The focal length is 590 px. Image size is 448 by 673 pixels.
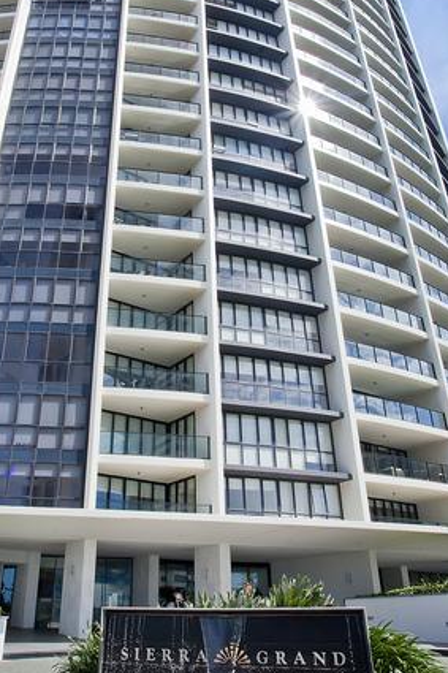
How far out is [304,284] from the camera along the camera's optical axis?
36720 millimetres

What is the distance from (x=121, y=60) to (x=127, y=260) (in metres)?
14.6

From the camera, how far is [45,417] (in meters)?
27.4

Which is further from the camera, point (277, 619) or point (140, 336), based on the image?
point (140, 336)

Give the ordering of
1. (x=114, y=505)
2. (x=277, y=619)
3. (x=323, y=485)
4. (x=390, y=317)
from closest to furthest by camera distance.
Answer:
(x=277, y=619)
(x=114, y=505)
(x=323, y=485)
(x=390, y=317)

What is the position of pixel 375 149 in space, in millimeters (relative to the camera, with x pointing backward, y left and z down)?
(-45333, -11545, -14425)

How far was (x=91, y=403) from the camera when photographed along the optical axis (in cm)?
2775

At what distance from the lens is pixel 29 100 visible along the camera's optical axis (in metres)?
34.8

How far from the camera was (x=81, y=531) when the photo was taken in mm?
27563

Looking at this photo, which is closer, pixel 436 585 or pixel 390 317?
pixel 436 585

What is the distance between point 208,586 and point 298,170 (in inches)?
1034

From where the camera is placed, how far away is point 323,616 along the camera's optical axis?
9.10 m

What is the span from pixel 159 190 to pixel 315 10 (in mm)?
28972

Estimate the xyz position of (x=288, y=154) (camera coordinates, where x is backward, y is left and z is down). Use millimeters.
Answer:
(-40705, -4477, -12783)

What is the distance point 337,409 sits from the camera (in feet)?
110

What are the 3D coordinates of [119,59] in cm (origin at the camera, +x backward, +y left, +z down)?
(-3652, 681, -1817)

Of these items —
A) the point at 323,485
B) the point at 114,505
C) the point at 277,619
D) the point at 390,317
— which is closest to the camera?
the point at 277,619

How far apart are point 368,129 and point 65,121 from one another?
2523cm

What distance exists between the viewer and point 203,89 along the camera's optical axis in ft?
123

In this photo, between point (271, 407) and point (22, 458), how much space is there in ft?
41.7

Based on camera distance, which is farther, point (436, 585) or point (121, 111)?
point (121, 111)

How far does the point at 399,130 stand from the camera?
5297 cm

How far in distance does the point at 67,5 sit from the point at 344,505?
37.0m
